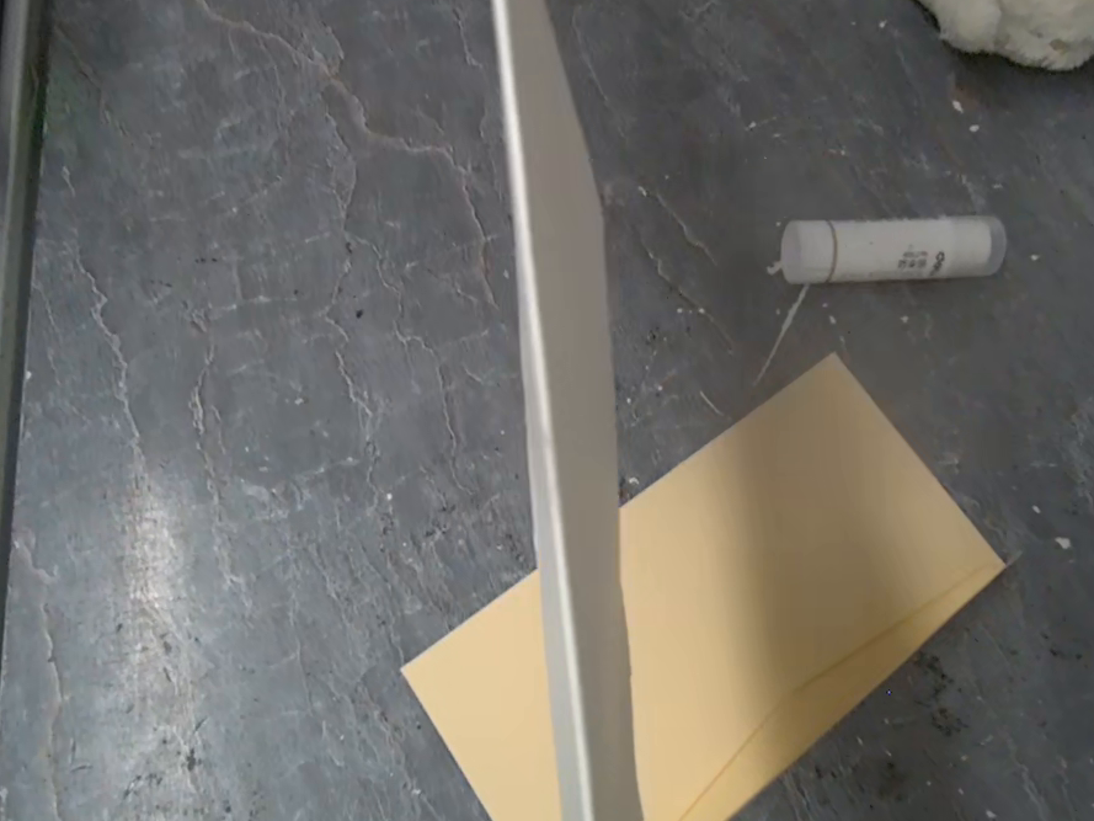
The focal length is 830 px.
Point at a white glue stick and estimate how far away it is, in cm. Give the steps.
Pixel: (842, 251)
Endpoints: (781, 252), (1004, 247)
Size in the image = √((1004 - 781)² + (252 - 247)²) = 223 px
Physical size ≈ 10.3 cm
Distance from the camera = focal length · physical size / size in the image = 830 · 10.3 / 223 = 38.3 cm
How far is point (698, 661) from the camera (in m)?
0.313
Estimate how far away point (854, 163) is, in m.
0.404
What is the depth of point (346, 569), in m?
0.309
